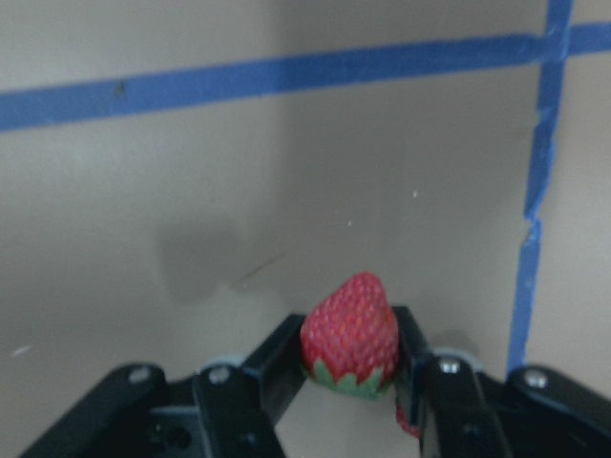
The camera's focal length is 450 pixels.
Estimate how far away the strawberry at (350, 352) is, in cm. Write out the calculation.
Physical size ~ 3.3 cm
Opposite edges: (344, 283), (354, 394)
Apparent size = sqrt((354 - 344)**2 + (394 - 283)**2) = 111 px
Distance from the camera = focal length * physical size / apparent size = 450 * 3.3 / 111 = 13.4 cm
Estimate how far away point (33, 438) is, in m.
0.16
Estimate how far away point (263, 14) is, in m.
0.12
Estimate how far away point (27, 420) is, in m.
0.15
